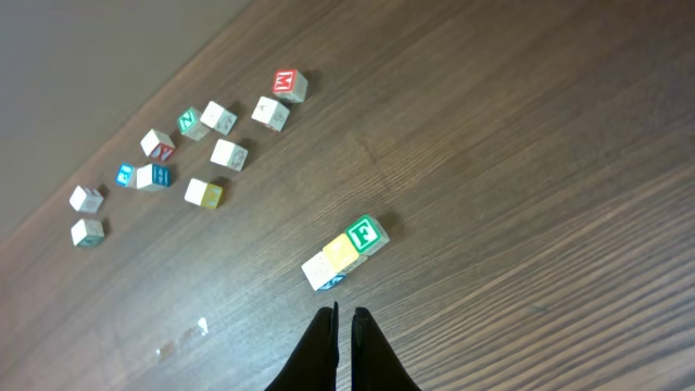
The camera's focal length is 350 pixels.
In a Cartesian frame with y pointing up over the image, would subtracting the y of the pale whitish wooden letter cube @ (272, 113) from the y of the yellow cube @ (343, 256) give a positive or negative number? Answer: negative
In top-left-origin pixel coordinates, would checking whether the y of the yellow cube @ (343, 256) exceeds the y of the pale whitish wooden letter cube @ (272, 113) return true? Answer: yes
